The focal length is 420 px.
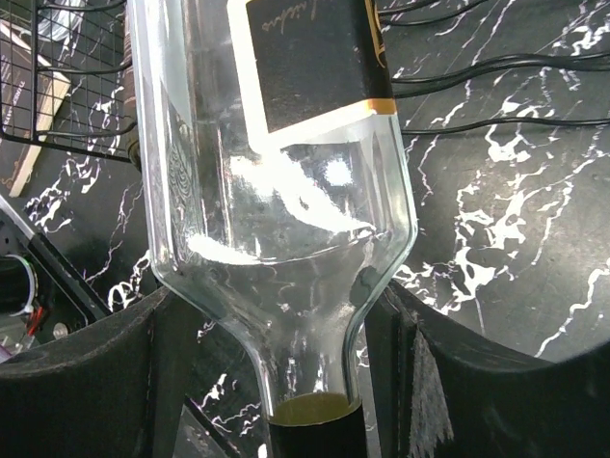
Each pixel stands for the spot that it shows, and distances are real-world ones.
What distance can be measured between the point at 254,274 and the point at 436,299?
0.216 metres

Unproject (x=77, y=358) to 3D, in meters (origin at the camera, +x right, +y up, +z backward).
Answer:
(-0.040, -0.022, -0.072)

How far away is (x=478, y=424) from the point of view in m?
0.060

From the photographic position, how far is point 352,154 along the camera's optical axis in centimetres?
10.9

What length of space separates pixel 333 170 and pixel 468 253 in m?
0.205

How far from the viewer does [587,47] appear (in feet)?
0.839

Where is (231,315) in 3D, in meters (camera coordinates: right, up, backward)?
(-0.019, -0.023, -0.109)

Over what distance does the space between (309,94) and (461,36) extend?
22.6 cm

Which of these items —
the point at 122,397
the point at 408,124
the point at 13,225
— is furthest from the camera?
the point at 13,225

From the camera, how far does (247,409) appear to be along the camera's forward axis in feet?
1.148

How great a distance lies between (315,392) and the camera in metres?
0.111

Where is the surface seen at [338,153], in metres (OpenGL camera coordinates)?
(0.009, 0.019, -0.109)

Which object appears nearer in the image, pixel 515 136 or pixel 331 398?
pixel 331 398

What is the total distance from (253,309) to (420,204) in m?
0.213

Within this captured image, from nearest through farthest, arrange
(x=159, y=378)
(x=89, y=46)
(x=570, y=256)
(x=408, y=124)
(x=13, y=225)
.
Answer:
(x=159, y=378), (x=570, y=256), (x=408, y=124), (x=89, y=46), (x=13, y=225)

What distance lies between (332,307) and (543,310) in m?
0.215

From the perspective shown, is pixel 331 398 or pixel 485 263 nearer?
pixel 331 398

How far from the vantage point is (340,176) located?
0.355ft

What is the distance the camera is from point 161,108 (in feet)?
0.357

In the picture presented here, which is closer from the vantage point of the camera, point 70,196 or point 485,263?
point 485,263

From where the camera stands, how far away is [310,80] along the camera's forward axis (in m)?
0.110

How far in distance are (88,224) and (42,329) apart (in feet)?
0.431

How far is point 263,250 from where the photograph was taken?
4.13 inches
